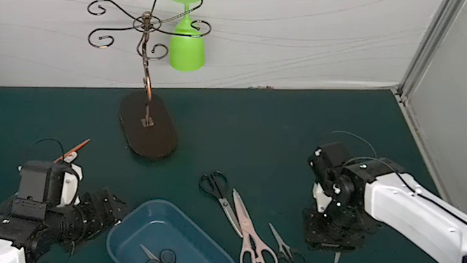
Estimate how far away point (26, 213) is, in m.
0.659
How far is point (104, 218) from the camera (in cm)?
75.1
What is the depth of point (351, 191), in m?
0.663
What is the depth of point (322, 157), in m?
0.762
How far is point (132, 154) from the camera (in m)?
1.104
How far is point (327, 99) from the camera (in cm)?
121.5
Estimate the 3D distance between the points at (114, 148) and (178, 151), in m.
0.155
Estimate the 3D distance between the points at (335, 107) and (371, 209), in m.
0.614
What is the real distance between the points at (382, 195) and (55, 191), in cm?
45.5
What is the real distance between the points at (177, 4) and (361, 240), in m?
0.570
